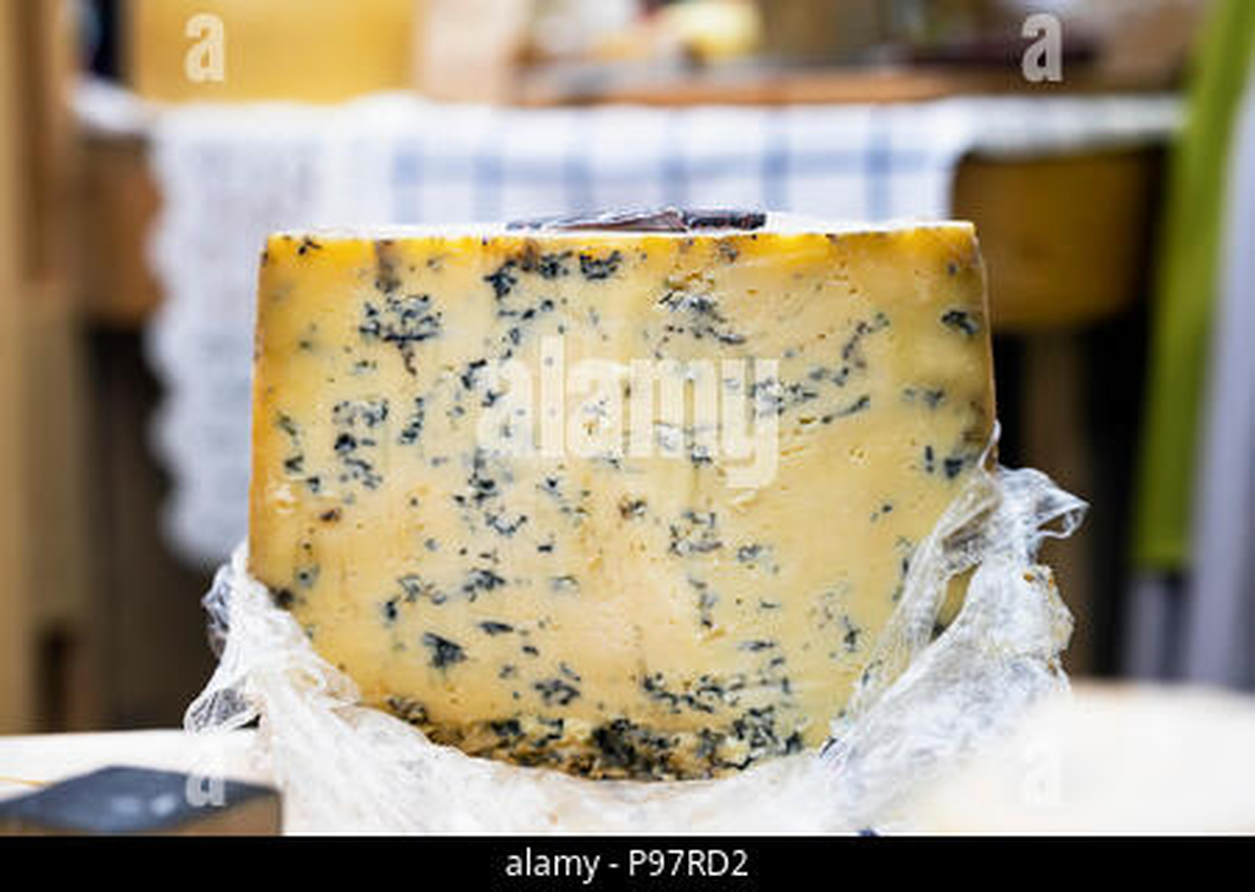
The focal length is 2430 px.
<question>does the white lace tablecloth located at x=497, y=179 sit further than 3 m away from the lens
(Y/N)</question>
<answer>N</answer>
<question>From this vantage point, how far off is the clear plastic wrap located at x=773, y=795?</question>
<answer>68.7 cm</answer>
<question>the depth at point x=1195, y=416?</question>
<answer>133.2 cm</answer>
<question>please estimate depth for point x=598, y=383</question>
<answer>70.8 cm</answer>
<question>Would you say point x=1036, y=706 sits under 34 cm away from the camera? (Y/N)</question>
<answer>N</answer>
